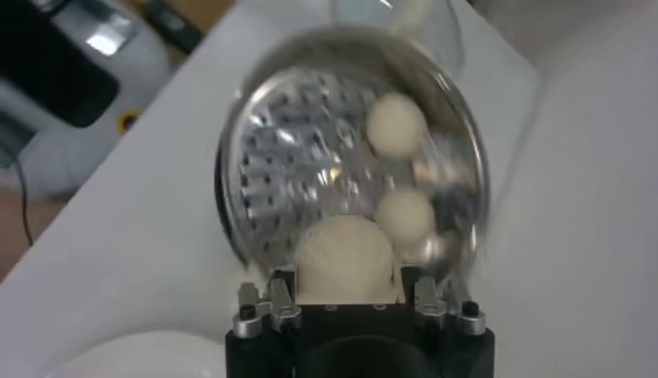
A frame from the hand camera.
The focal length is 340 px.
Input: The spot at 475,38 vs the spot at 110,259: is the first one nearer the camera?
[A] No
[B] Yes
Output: A
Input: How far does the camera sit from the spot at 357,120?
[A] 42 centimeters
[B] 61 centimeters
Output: A
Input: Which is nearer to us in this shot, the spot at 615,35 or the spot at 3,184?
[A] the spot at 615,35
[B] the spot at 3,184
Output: A
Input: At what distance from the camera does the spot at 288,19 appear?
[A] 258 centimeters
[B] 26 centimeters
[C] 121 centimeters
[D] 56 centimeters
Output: D
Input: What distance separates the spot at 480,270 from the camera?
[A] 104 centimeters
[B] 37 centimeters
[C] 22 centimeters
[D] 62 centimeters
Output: D
